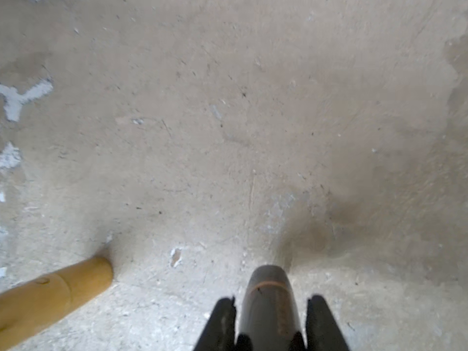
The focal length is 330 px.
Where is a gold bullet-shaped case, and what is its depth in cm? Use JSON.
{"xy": [22, 310], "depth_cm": 12.1}
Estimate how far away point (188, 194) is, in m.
0.174
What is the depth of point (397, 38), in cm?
17.2
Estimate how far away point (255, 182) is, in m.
0.171
